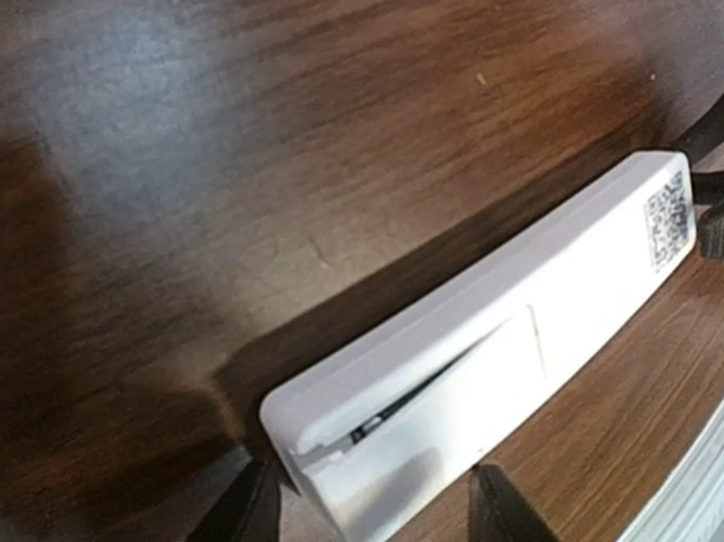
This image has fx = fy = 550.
Operator: In a straight line, how far is the QR label from the fingertips?
Robot: 118 mm
